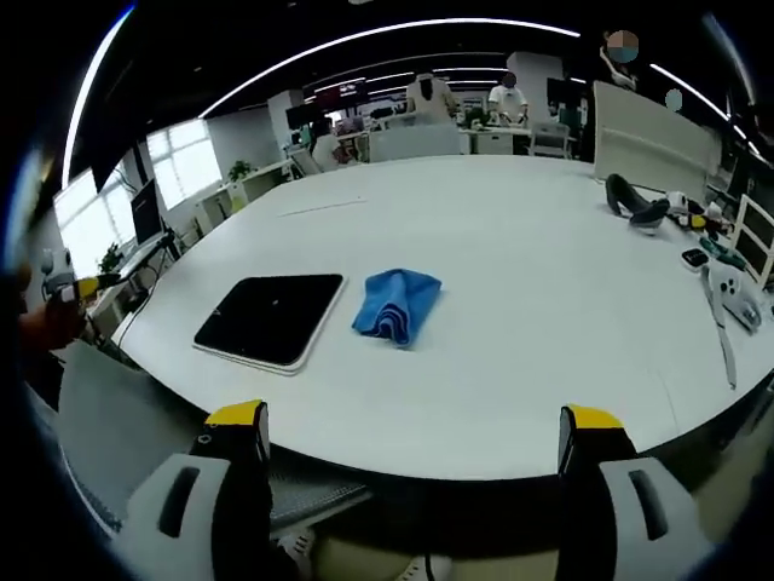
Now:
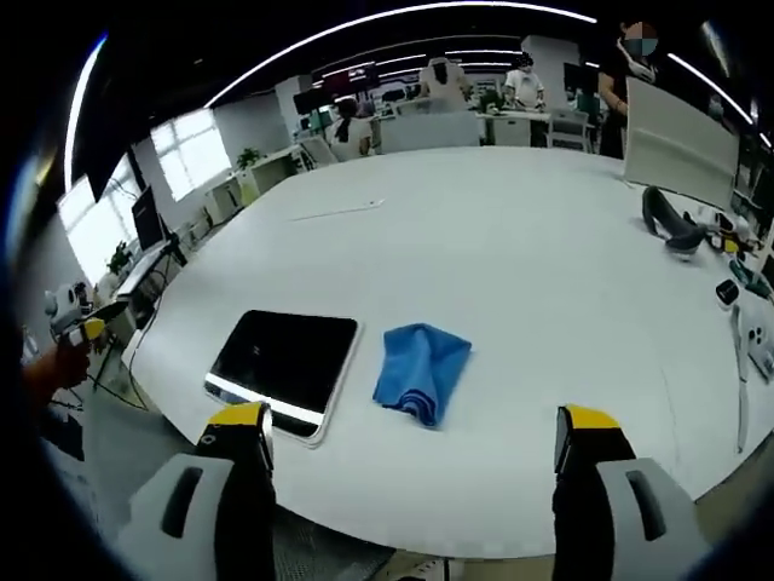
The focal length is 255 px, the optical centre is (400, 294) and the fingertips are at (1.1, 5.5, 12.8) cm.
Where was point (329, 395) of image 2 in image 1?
[311, 333]
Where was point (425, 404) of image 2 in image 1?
[398, 319]
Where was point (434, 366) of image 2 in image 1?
[408, 300]
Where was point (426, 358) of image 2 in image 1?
[401, 292]
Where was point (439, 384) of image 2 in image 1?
[413, 313]
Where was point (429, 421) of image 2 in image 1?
[403, 339]
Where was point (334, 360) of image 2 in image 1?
[318, 306]
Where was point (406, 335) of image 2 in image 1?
[385, 279]
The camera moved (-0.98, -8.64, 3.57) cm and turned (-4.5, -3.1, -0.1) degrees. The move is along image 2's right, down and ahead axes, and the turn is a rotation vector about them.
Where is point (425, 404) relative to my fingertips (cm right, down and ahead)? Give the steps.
In image 1: (398, 319)
Lens distortion: too large to triangulate
Depth: about 19.9 cm
Right of the camera: about 2.1 cm
Down from the camera: about 9.2 cm
Offset = (right, down, depth) - fingertips = (2.1, 9.2, 19.9) - (1.1, 5.5, 12.8) = (1.0, 3.7, 7.1) cm
Between the fingers? no
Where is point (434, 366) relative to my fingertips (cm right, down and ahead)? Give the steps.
In image 1: (408, 300)
Lens distortion: small
Without the rotation = (408, 300) rotated by (4.5, 3.1, 0.1) degrees = (422, 280)
Parallax in y = 280 - 366 = -86 px
Pixels from centre = 280 - 294 = -14 px
Depth = (focal length * move down - pixels from centre * move ahead) / parallax = (255 * (-8.64) - (-14) * 3.57) / (-86) = (-2203.2 - (-49.98)) / (-86) = -2153.22 / (-86) = 25.0 cm
Right of the camera: about 3.5 cm
Down from the camera: about 7.2 cm
Offset = (right, down, depth) - fingertips = (3.5, 7.2, 25.0) - (1.1, 5.5, 12.8) = (2.4, 1.7, 12.2) cm
Between the fingers? no
